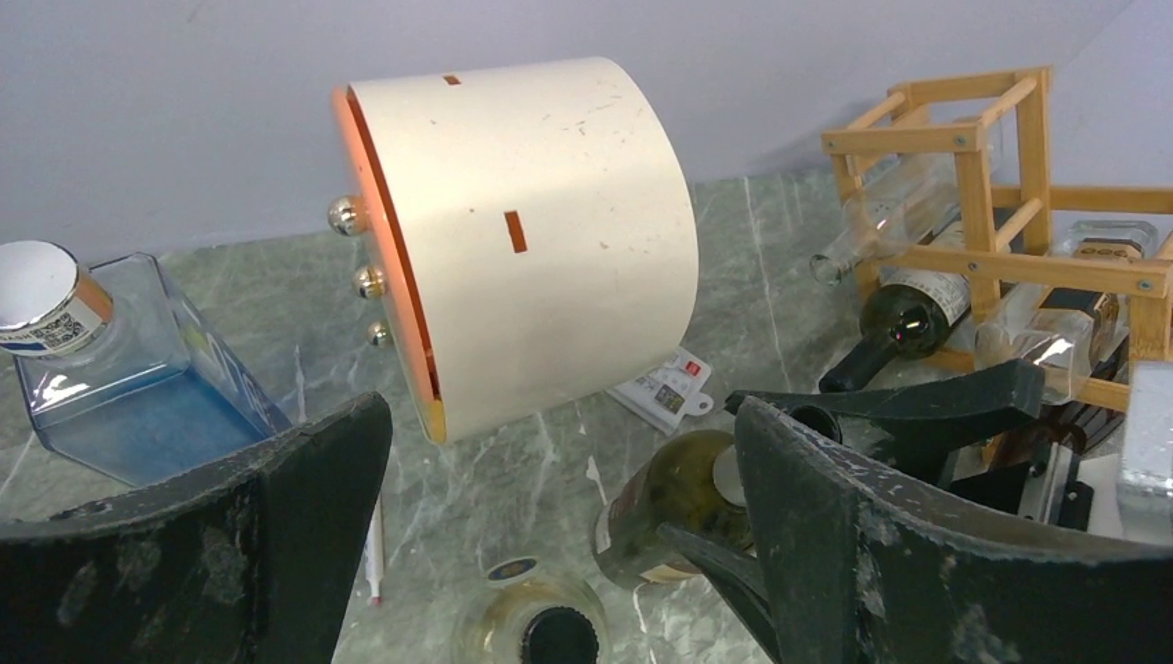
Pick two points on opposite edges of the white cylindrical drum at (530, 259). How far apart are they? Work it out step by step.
Actual size ≈ 20.9 cm
Edges: (485, 70), (564, 401)
Apparent size = √((564 - 485)² + (401 - 70)²) = 340 px
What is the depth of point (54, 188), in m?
0.457
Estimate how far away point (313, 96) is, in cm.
45.4
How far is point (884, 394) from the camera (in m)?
0.236
